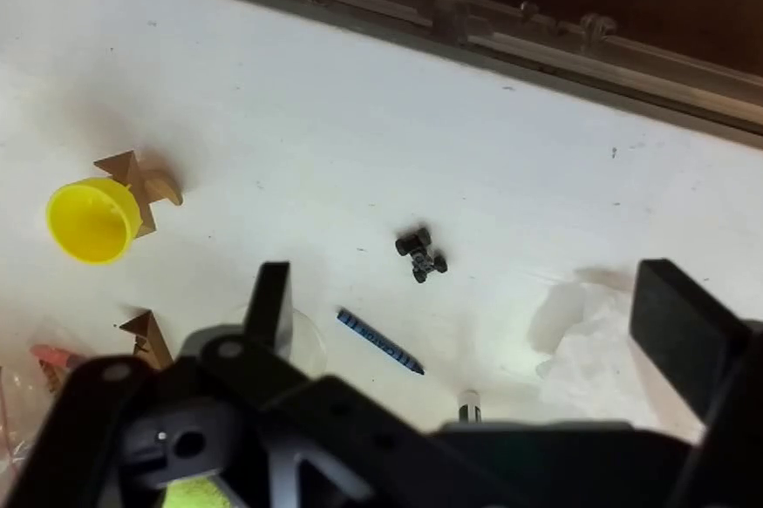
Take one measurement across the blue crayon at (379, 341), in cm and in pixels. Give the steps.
True size ≈ 8.5 cm
Opposite edges: (338, 312), (423, 371)
Apparent size = sqrt((423 - 338)^2 + (371 - 312)^2) = 103 px
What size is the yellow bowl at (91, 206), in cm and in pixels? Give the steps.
True size ≈ 6.3 cm
Opposite edges: (47, 220), (139, 220)
Apparent size = 139 - 47 = 92 px
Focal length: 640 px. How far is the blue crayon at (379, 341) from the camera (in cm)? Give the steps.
Distance = focal length * true size / apparent size = 640 * 8.5 / 103 = 52.8 cm
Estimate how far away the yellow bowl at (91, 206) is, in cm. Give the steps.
Distance = focal length * true size / apparent size = 640 * 6.3 / 92 = 43.8 cm
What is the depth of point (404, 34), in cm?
43.5
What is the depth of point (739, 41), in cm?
116.1
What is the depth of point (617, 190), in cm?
44.2
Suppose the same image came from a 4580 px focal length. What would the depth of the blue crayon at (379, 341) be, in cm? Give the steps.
Distance = focal length * true size / apparent size = 4580 * 8.5 / 103 = 378.0 cm
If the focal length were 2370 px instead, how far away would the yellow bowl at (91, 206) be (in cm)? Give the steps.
Distance = focal length * true size / apparent size = 2370 * 6.3 / 92 = 162.3 cm
